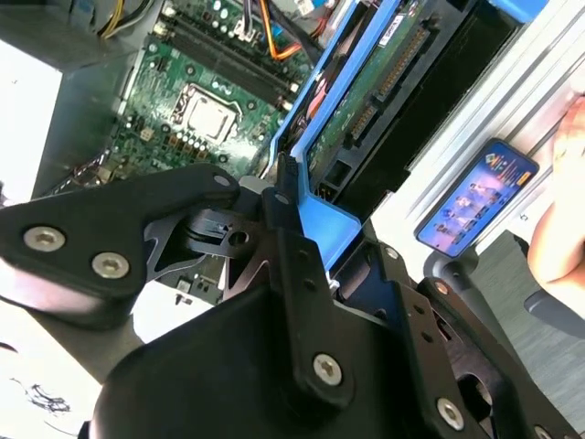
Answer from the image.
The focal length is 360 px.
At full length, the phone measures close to 16.3 cm.
